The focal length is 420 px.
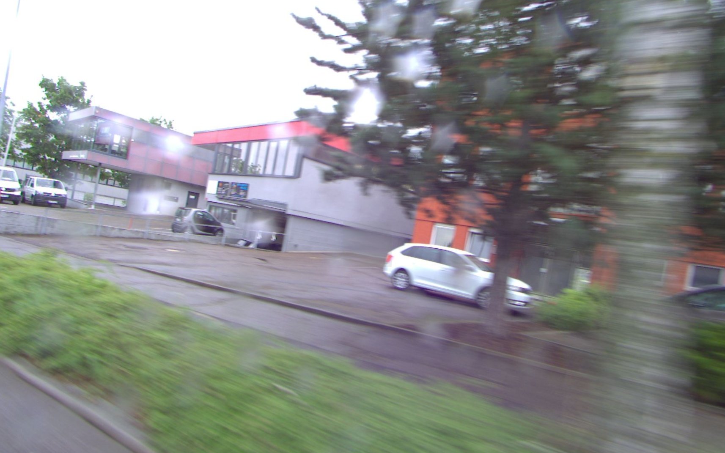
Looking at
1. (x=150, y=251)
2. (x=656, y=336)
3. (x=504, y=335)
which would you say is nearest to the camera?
(x=656, y=336)

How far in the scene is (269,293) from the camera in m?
8.23

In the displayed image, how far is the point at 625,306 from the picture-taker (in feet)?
7.43

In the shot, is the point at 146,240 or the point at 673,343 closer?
the point at 673,343

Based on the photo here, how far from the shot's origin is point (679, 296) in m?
2.21

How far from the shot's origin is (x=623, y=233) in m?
2.36

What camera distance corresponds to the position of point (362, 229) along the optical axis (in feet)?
78.3

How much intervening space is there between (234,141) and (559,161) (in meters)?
23.7

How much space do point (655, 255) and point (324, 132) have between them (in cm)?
472

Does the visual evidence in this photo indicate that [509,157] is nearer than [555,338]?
Yes

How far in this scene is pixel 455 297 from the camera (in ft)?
41.7

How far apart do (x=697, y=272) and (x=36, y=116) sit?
4559 centimetres

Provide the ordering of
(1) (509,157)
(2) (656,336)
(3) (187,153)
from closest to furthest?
(2) (656,336)
(1) (509,157)
(3) (187,153)

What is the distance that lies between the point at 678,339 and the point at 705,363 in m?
3.05

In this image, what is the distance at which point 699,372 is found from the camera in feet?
14.7

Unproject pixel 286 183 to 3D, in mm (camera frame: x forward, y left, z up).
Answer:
(20797, 3789, 2056)

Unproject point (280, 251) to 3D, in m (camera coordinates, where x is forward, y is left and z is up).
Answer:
(20.57, 4.06, -1.23)

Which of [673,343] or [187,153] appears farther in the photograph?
[187,153]

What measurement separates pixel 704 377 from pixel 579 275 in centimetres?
1083

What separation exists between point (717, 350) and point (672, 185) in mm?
3413

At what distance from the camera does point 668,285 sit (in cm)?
223

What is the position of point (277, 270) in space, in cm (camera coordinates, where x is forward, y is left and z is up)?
(1310, 270, -133)

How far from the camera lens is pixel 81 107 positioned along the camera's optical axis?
1458 inches
